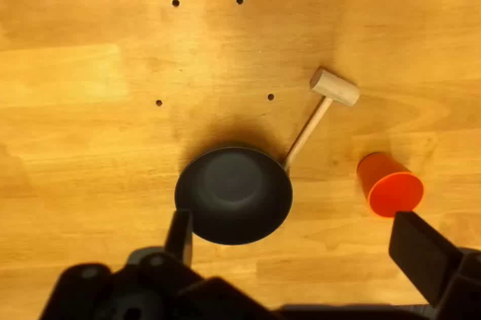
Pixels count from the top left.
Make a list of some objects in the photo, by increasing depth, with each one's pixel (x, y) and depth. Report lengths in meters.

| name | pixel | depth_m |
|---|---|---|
| wooden mallet | [332, 87] | 0.496 |
| orange cup | [389, 187] | 0.558 |
| black bowl | [234, 195] | 0.611 |

